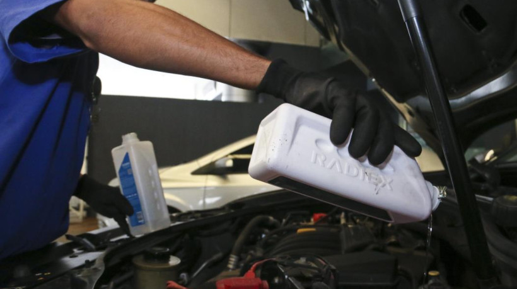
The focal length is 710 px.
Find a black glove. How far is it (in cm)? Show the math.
Location: (340, 111)
Edge pixels: (268, 68), (417, 155)
Span in the image = sqrt((417 - 268)^2 + (155 - 68)^2) = 173 px
Real span: about 23.6 cm
Depth = focal length * real span / span in the image = 710 * 23.6 / 173 = 96.9 cm
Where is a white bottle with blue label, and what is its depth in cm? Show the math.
Location: (140, 185)
Edge pixels: (128, 133), (152, 230)
Span in the image = sqrt((152 - 128)^2 + (230 - 133)^2) = 100 px
Real span: about 20.5 cm
Depth = focal length * real span / span in the image = 710 * 20.5 / 100 = 145.6 cm
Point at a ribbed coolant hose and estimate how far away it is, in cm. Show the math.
Location: (246, 235)
Edge pixels: (226, 267), (267, 216)
Span in the image = sqrt((267 - 226)^2 + (267 - 216)^2) = 65 px
Real span: about 13.1 cm
Depth = focal length * real span / span in the image = 710 * 13.1 / 65 = 143.1 cm
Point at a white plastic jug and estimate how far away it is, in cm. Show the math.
Location: (335, 170)
Edge pixels: (258, 136), (434, 208)
Span in the image = sqrt((434 - 258)^2 + (208 - 136)^2) = 190 px
Real span: about 25.8 cm
Depth = focal length * real span / span in the image = 710 * 25.8 / 190 = 96.4 cm
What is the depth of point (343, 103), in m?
0.961
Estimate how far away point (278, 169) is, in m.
0.939
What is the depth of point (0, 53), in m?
1.163
